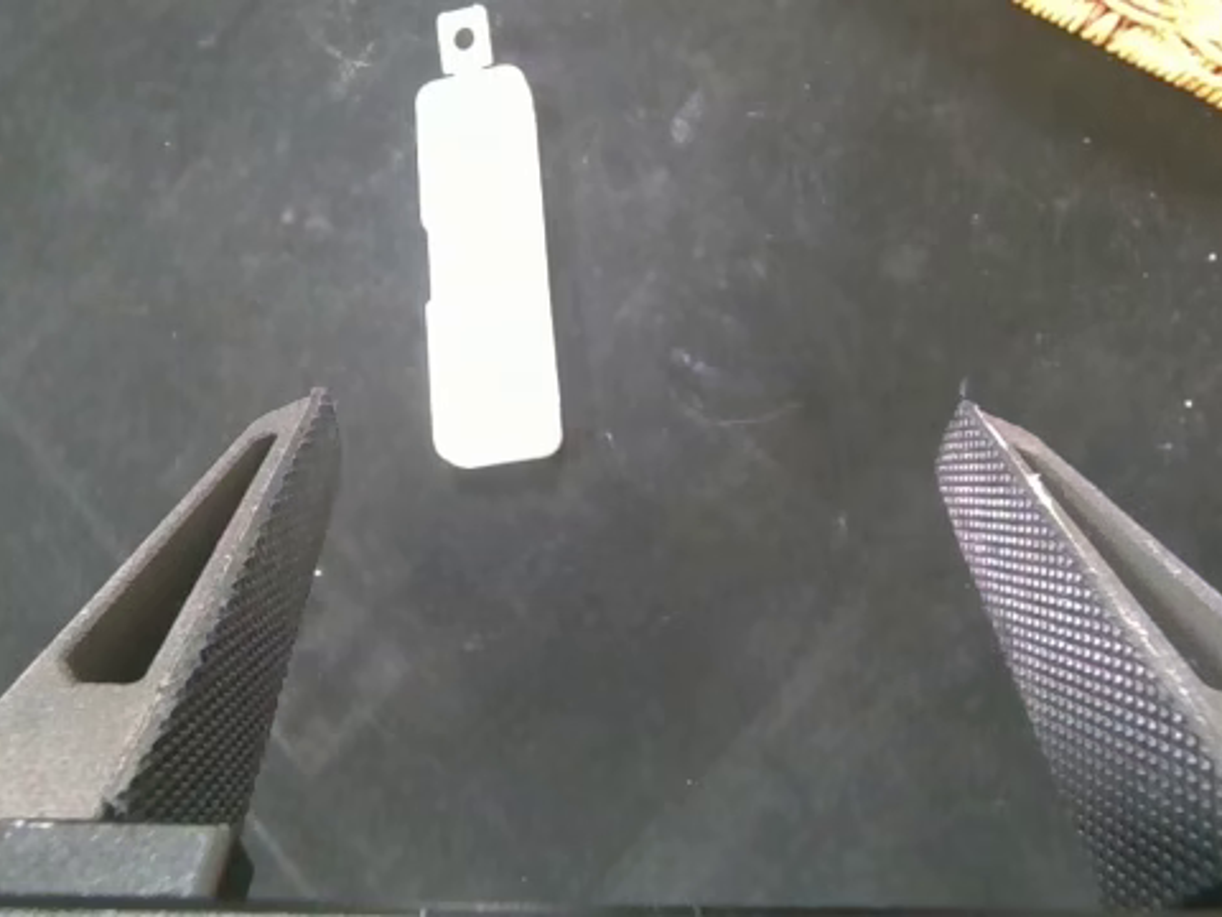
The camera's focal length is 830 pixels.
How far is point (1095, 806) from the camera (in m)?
0.09
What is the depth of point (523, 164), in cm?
26.1
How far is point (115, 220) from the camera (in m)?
0.30
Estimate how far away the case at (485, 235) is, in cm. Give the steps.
Real size ≈ 3.8 cm
Edge pixels: (430, 239), (547, 232)
Apparent size = sqrt((547 - 430)^2 + (239 - 232)^2) = 117 px
Depth = focal length * real size / apparent size = 830 * 3.8 / 117 = 27.0 cm
